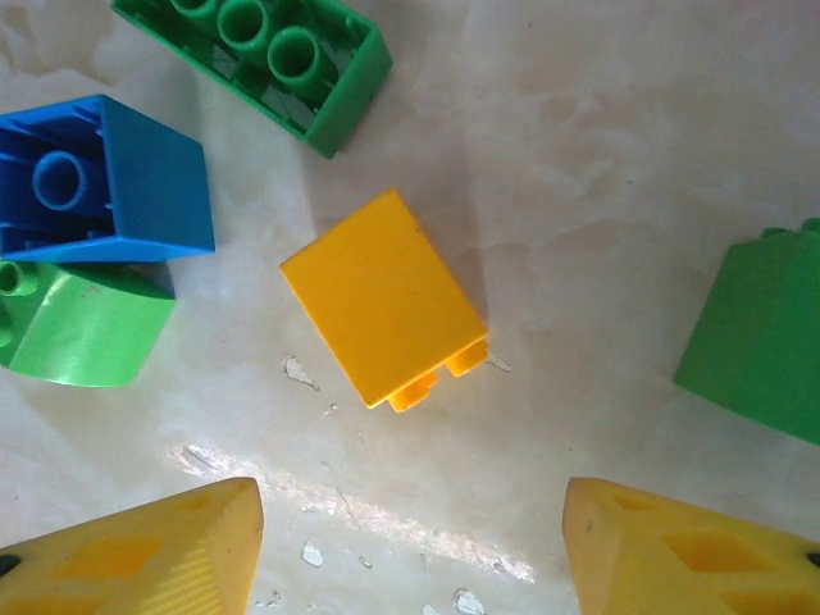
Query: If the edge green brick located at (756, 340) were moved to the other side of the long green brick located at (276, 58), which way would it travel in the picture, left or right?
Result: Left.
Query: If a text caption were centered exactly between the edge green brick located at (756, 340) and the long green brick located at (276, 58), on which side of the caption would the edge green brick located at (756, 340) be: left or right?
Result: Right.
